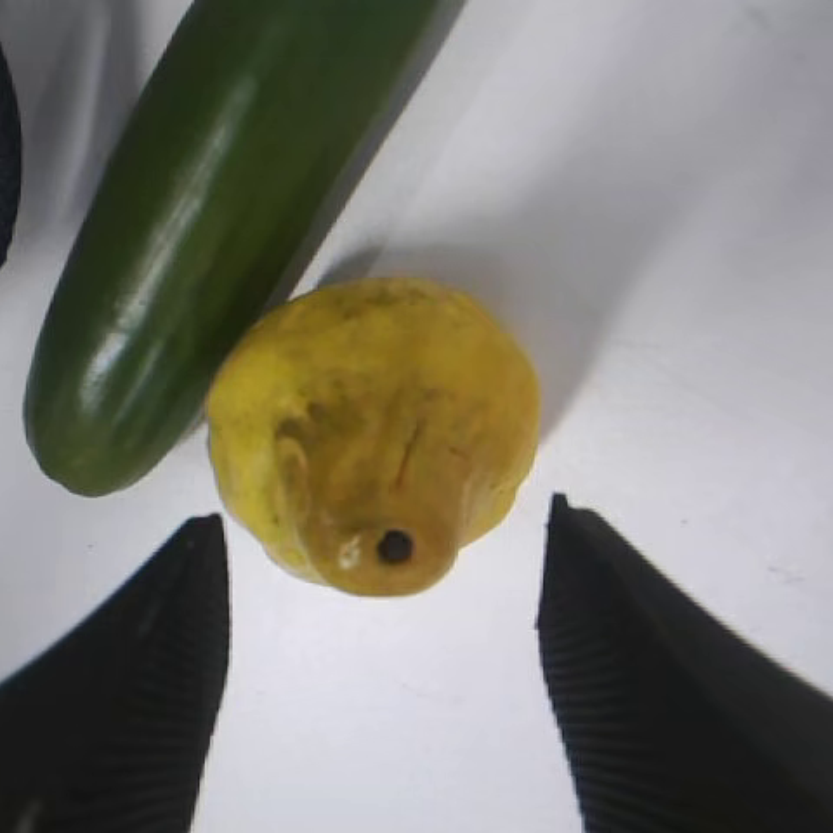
1. Report the cucumber at [209, 226]'s offset above or below the gripper's aim line in the gripper frame. (Unit: metres) Round it. Answer in a sentence.
In the gripper frame, the vertical correction needed to align with the cucumber at [209, 226] is 0.03 metres up.
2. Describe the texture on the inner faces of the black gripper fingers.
fine parallel ridges
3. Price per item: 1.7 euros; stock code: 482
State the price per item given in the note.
The price per item is 1.7 euros.
4. Along the hand's own axes, what displacement gets it to the point at [377, 434], in metres? Round it. Answer in a sentence.
My fingers reach the point at [377, 434] once I move 0.00 metres left, 0.00 metres up and 0.03 metres forward.
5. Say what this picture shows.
A lumpy yellow fruit-like object sits beside a dark green cucumber on a white surface, with two black gripper fingers reaching in from below.
6. From the jaws, how far left or right is the cucumber at [209, 226], in metres? Round it. Answer in a sentence.
The side offset from the fingertips to the cucumber at [209, 226] works out to 0.04 metres left.
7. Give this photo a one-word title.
Produce
